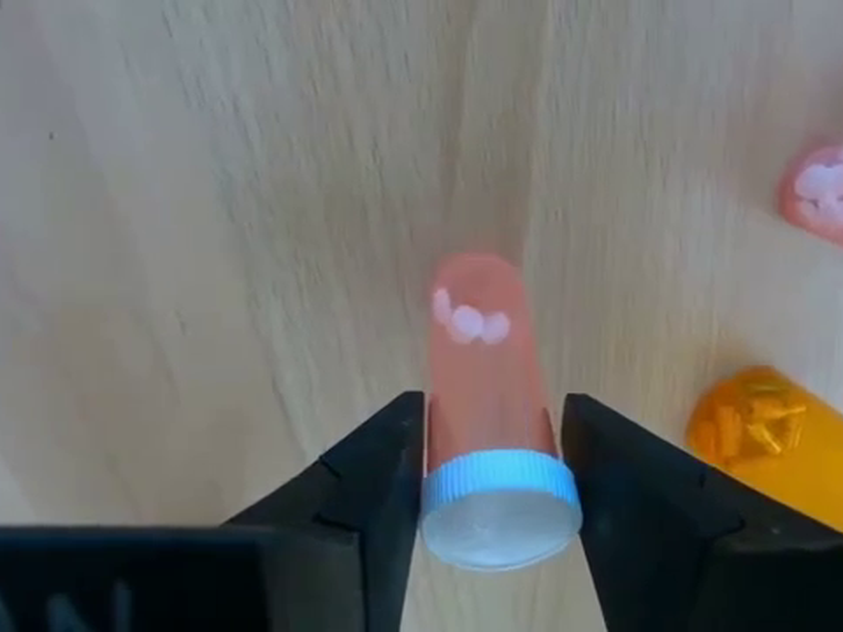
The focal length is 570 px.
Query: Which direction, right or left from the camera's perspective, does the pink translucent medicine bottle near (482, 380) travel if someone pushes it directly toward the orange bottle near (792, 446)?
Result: Right.
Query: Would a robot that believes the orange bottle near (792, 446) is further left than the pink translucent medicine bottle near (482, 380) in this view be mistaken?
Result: Yes.
